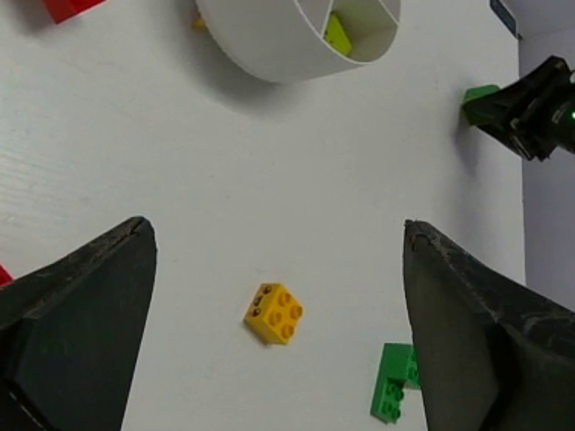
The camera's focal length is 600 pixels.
(1) How much more distant from the viewpoint is the spot at pixel x=424, y=134 than the spot at pixel x=81, y=299 in centimetres?
Solution: About 55.0 cm
(2) What is the true 3D distance from the spot at pixel x=424, y=134 to the dark green lego at x=480, y=91 in centimetres?
Solution: About 14.3 cm
(3) how far apart the spot at pixel x=81, y=299 and the spot at pixel x=434, y=339
Give it in centimetres.
Solution: About 6.4 cm
(4) depth of the spot at pixel x=100, y=193 relative to the spot at pixel x=43, y=290, how much more
Give it in centimetres.
Solution: About 24.7 cm
(5) What's the as-the-crow-flies distance from the spot at pixel x=100, y=193 to the spot at pixel x=43, y=290 in centimetres?
Solution: About 25.8 cm
(6) What's the camera's distance to the dark green lego at x=480, y=91 in centimetres?
Solution: About 73.8 cm
(7) Please tell me the depth of the spot at pixel x=434, y=339 as seen from the camera. Give it in centimetres.
Solution: About 11.5 cm
